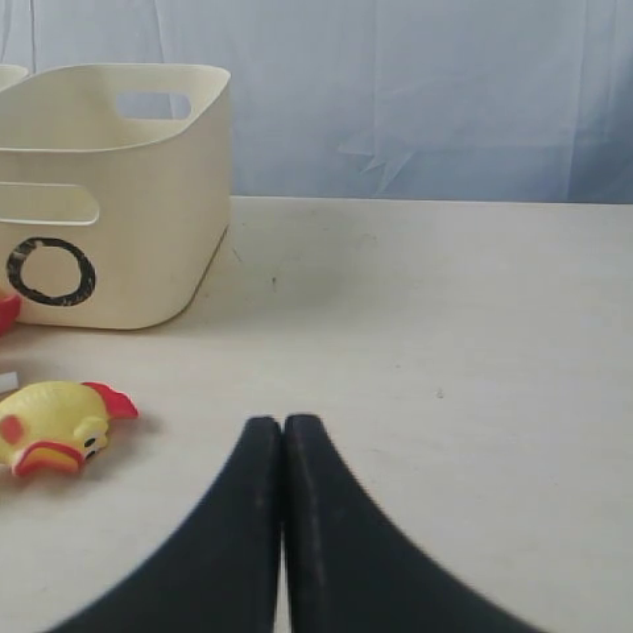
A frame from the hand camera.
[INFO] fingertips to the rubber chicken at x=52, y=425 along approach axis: 20 centimeters
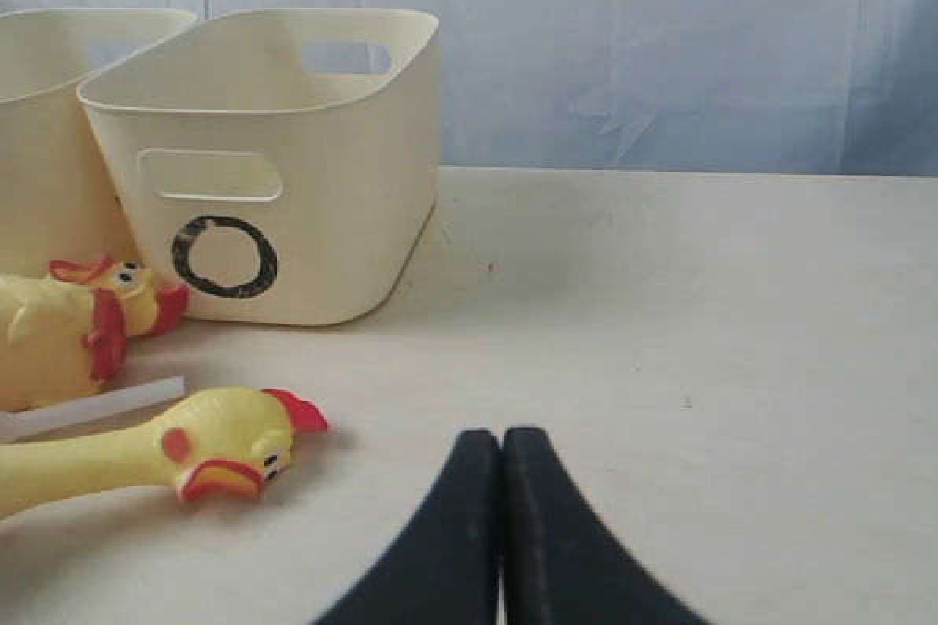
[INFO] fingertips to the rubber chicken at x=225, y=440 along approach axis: 20 centimeters
